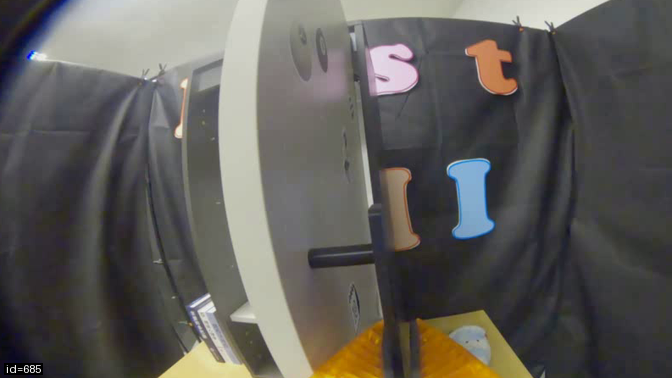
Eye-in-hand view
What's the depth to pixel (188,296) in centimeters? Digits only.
108.1
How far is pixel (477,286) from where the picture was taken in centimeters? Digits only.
94.7
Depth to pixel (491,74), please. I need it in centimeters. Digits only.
89.7
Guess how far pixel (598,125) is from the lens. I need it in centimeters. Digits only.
66.7
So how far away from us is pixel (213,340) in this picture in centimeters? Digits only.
73.8
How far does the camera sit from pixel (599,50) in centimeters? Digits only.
55.4
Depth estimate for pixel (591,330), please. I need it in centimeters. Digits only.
61.6
